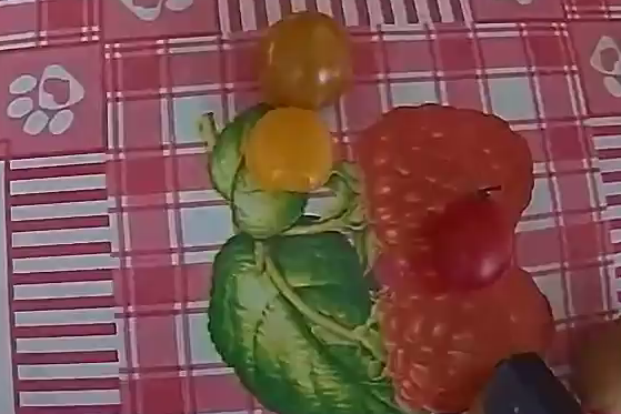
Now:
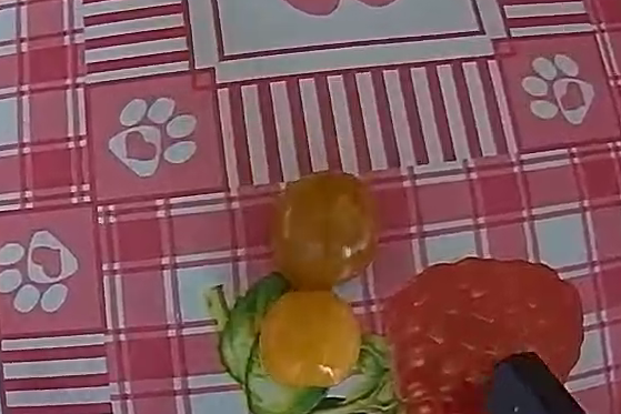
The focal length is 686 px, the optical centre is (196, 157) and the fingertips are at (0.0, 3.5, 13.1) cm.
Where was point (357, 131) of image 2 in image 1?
out of view
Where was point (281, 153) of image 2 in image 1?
[267, 7]
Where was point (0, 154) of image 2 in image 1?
[19, 1]
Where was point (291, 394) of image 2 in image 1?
[272, 208]
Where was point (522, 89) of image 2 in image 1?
out of view
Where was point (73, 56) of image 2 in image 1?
out of view
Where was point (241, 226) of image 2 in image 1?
[231, 64]
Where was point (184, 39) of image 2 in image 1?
out of view
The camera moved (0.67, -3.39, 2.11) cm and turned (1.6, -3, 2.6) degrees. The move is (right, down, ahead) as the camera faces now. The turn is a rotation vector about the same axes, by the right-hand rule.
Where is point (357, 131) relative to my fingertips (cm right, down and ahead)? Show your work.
Match in image 1: out of view, so can't triangulate
Estimated depth ≈ 15.1 cm
Right of the camera = (x - centre x) · depth / focal length = (357 - 196) · 15.1 / 686 = 3.5 cm
Down from the camera = (y - centre y) · depth / focal length = (131 - 157) · 15.1 / 686 = -0.6 cm
Offset = (right, down, depth) - fingertips = (3.5, -0.6, 15.1) - (0.0, 3.5, 13.1) = (3.5, -4.1, 2.0) cm
Would closing now pinch that exact spot? no
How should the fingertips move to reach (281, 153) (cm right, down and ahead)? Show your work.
Match in image 1: (267, 7)
Lens distortion: small
Without the rotation = (267, 7) rotated by (-1.6, 3, -2.6) degrees = (297, 22)
Shift in y = 22 - 153 = -131 px
Pixels from centre = 22 - 157 = -135 px
Depth = (focal length · move down - pixels from centre · move ahead) / shift = (686 · (-3.39) - (-135) · 2.11) / (-131) = (-2325.54 - (-284.85)) / (-131) = -2040.69 / (-131) = 15.6 cm
Right of the camera = (x - centre x) · depth / focal length = (281 - 196) · 15.6 / 686 = 1.9 cm
Down from the camera = (y - centre y) · depth / focal length = (153 - 157) · 15.6 / 686 = -0.1 cm
Offset = (right, down, depth) - fingertips = (1.9, -0.1, 15.6) - (0.0, 3.5, 13.1) = (1.9, -3.6, 2.5) cm
Would closing now pinch that exact spot? no
